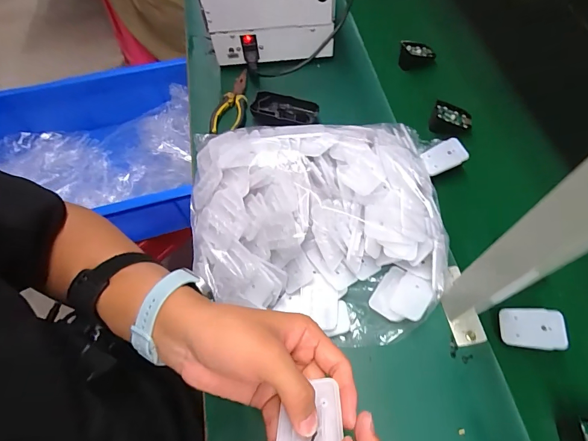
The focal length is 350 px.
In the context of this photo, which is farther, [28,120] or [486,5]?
[486,5]

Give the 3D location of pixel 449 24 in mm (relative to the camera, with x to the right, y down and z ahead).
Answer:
(804, -1009, 1742)

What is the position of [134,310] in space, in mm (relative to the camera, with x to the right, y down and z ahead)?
(-138, 79, 321)

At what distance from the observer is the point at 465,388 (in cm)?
39.3

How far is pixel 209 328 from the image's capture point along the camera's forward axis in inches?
9.98

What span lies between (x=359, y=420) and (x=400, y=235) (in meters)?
0.24

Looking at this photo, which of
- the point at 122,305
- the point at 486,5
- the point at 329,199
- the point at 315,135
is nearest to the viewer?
the point at 122,305

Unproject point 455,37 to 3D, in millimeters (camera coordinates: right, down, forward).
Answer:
(843, -954, 1763)

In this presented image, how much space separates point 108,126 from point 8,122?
0.685ft

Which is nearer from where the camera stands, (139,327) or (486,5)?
(139,327)

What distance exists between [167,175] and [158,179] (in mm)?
30

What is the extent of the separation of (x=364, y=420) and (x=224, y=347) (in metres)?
0.10

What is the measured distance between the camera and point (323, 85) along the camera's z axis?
0.69 m

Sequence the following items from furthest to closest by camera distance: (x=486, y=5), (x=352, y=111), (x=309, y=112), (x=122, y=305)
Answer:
(x=486, y=5) > (x=352, y=111) > (x=309, y=112) > (x=122, y=305)

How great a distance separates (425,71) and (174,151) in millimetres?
1849

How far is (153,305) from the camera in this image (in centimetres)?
28.6

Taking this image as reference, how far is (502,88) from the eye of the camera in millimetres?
1767

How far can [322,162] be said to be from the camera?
0.48m

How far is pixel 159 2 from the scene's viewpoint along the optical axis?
1320mm

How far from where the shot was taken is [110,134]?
3.081ft

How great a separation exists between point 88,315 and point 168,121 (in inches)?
21.46

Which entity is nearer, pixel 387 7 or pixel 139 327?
pixel 139 327

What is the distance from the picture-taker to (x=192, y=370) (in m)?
0.26
